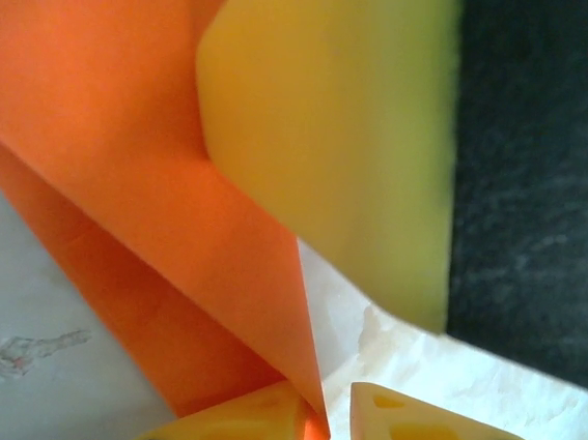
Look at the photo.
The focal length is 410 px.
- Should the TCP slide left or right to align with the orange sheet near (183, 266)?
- That's left.
